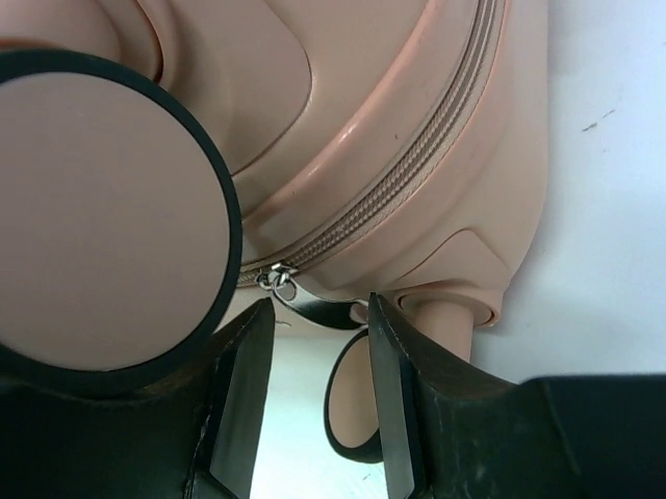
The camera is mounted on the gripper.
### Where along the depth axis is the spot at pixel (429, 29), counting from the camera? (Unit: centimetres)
Approximately 11.0 centimetres

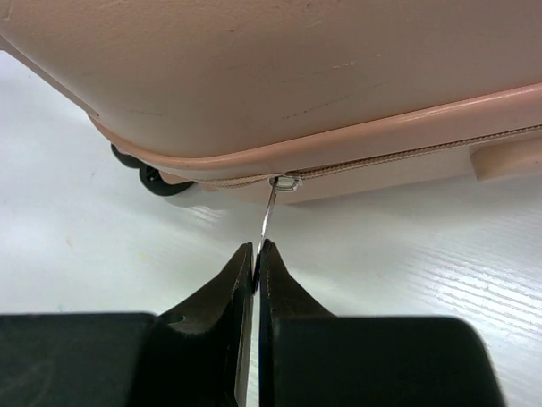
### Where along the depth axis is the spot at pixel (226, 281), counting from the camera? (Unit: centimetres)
Approximately 10.2 centimetres

